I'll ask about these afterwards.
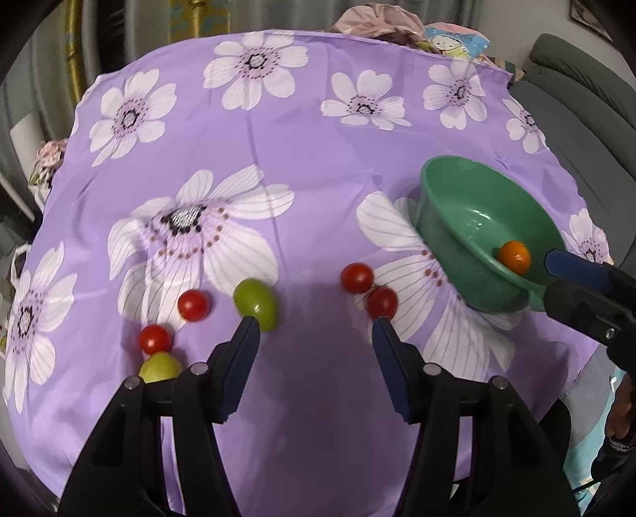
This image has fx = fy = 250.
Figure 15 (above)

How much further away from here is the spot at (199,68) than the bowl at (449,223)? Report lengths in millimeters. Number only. 207
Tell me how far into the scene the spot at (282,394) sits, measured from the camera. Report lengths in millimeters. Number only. 159
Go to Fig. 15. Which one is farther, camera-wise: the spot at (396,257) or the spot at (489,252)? spot at (489,252)
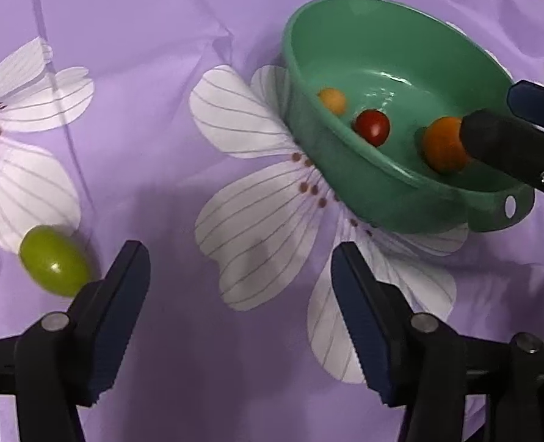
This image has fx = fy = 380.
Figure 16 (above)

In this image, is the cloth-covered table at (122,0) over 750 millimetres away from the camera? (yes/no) No
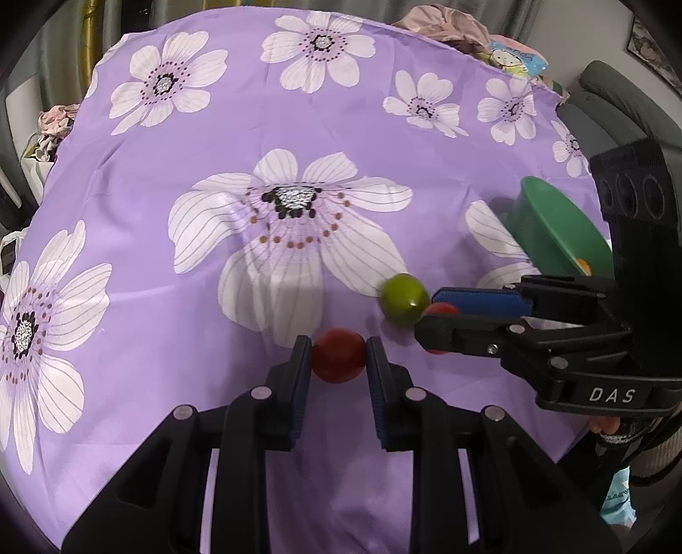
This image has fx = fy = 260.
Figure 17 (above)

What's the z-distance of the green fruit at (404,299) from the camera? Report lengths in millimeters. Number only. 176
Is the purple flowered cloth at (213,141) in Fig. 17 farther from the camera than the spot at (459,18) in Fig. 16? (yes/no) No
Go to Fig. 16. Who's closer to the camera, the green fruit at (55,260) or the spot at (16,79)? green fruit at (55,260)
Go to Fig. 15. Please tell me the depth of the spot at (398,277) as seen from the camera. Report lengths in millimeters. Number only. 214
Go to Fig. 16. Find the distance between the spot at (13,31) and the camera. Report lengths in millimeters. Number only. 262
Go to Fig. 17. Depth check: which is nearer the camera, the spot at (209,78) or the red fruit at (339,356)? red fruit at (339,356)
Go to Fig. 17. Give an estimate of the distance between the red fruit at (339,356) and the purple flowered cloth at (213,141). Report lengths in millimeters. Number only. 336
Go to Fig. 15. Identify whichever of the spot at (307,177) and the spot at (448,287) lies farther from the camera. spot at (307,177)
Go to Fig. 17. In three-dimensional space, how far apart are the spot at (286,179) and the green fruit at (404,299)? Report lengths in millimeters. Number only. 180
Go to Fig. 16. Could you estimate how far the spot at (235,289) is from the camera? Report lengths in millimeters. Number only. 209
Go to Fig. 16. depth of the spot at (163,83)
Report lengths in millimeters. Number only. 243
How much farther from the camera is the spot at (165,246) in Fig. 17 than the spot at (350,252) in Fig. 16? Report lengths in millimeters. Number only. 74
